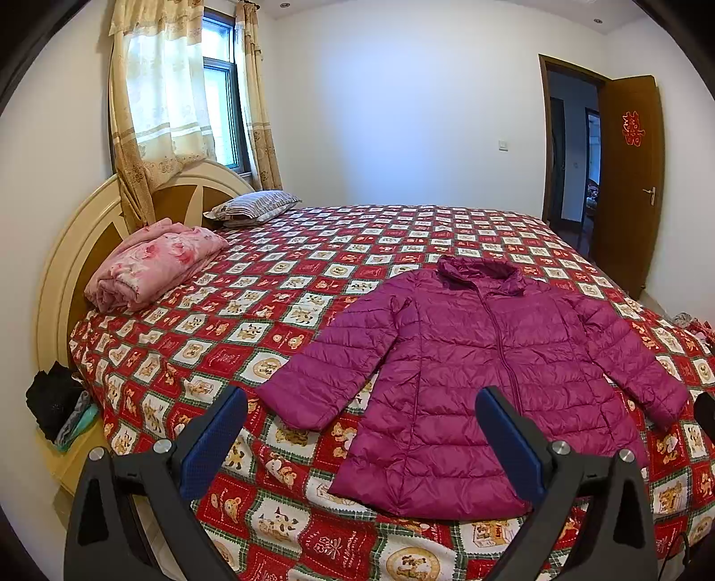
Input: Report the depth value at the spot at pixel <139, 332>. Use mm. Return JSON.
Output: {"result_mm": 585}
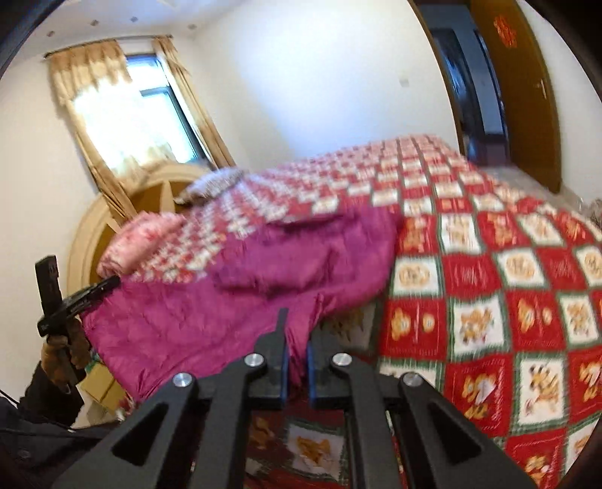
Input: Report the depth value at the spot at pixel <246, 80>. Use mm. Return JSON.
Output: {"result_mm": 2008}
